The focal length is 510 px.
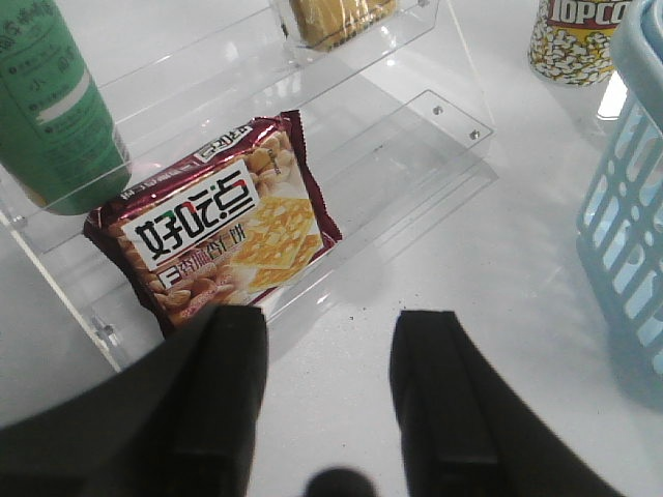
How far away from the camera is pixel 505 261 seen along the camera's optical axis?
15.88 inches

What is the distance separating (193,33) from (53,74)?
39.1cm

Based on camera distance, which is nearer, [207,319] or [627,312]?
[207,319]

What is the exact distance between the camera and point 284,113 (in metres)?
0.33

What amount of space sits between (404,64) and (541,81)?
0.14 meters

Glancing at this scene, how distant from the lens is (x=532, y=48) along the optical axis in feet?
1.75

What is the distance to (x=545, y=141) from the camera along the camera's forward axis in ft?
1.57

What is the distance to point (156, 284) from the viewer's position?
30.7 cm

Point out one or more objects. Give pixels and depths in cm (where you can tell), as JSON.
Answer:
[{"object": "clear acrylic shelf", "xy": [414, 115]}, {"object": "dark red packet", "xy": [218, 223], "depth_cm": 31.4}, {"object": "green tube", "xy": [52, 104], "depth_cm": 25.7}]

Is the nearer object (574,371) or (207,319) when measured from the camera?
(207,319)

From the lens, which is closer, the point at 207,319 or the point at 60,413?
the point at 60,413

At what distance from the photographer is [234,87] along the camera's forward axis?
54.1 centimetres

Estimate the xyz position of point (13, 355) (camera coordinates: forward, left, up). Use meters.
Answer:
(0.373, 0.232, -0.095)

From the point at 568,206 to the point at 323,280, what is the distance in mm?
218

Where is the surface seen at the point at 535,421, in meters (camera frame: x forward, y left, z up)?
(0.079, -0.031, -0.030)

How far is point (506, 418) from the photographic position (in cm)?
7.9

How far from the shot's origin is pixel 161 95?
535 mm

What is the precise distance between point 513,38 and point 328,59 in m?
0.30
